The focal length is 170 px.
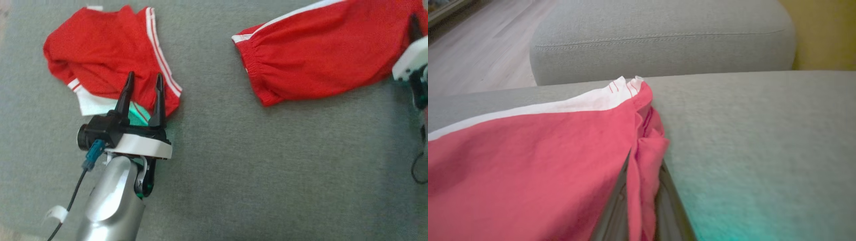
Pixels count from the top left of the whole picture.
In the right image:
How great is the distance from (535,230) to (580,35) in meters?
0.334

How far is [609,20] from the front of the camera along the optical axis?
0.306 meters

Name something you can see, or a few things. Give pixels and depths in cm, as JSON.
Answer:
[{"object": "red garment", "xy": [528, 161], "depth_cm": 12.2}]

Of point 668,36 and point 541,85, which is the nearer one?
point 668,36

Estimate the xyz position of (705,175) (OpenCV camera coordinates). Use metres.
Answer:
(0.038, 0.025, 0.097)

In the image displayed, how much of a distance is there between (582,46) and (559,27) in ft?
0.230

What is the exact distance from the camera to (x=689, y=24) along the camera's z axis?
282 mm

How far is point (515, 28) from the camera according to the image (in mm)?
1258

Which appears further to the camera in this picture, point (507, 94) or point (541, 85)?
point (541, 85)

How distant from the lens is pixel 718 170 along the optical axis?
0.099m

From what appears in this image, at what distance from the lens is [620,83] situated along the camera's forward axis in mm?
163

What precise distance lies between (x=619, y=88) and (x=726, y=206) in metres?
0.129

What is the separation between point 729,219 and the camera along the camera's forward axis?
83 millimetres

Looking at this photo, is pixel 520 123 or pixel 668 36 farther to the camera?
pixel 668 36

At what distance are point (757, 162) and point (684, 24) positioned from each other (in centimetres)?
27.8

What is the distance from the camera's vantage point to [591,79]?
33.5 cm

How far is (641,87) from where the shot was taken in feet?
0.500

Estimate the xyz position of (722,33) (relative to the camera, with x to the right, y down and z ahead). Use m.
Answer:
(0.137, -0.170, 0.275)
